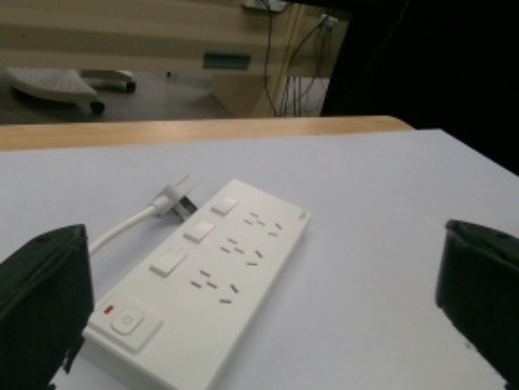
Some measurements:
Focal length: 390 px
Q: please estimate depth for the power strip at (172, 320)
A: 0.241 meters
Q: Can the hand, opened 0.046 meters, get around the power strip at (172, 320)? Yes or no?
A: no
